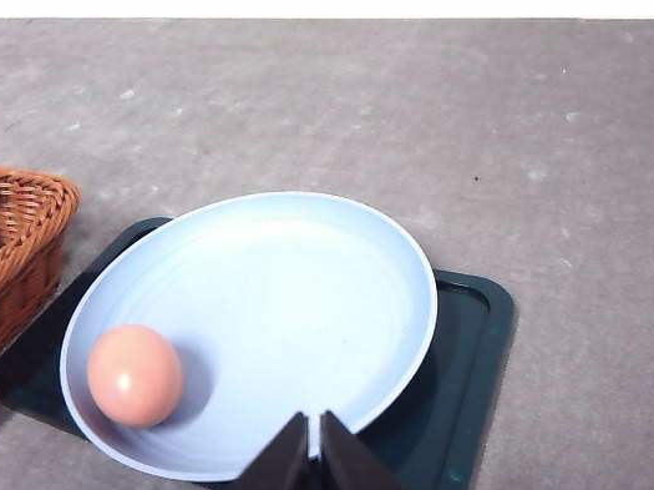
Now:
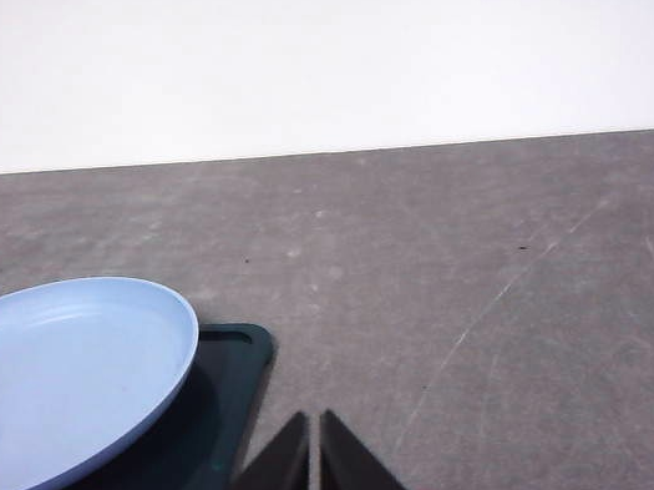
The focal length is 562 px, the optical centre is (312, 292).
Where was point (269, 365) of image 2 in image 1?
[508, 340]
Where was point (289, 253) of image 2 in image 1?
[531, 174]
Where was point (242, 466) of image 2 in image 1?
[478, 479]
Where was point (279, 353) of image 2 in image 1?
[520, 324]
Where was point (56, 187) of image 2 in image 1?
[255, 43]
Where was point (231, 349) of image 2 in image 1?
[461, 309]
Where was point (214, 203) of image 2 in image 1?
[434, 85]
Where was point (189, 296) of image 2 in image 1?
[408, 220]
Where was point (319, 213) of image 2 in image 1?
[571, 116]
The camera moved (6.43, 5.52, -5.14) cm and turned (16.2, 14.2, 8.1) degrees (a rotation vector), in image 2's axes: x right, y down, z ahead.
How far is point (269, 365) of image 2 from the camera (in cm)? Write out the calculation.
Match in image 1: (508, 340)
Lens distortion: small
With the camera's turn undone = (508, 340) rotated by (-16.2, -14.2, -8.1) degrees = (384, 482)
Disparity in y = 482 − 365 = 117 px
Pixels from centre = 482 − 292 = 190 px
Depth = (focal length × move down − pixels from centre × move ahead) ÷ disparity = (562 × 5.52 − 190 × (-5.14)) ÷ 117 = (3102.24 − (-976.6)) ÷ 117 = 4078.84 ÷ 117 = 34.9 cm
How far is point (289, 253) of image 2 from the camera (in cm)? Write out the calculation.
Match in image 1: (531, 174)
Lens distortion: small
With the camera's turn undone = (531, 174) rotated by (-16.2, -14.2, -8.1) degrees = (372, 319)
Disparity in x = 372 − 289 = 83 px
Pixels from centre = 372 − 312 = 60 px
Depth = (focal length × move right − pixels from centre × move ahead) ÷ disparity = (562 × 6.43 − 60 × (-5.14)) ÷ 83 = (3613.66 − (-308.4)) ÷ 83 = 3922.06 ÷ 83 = 47.3 cm
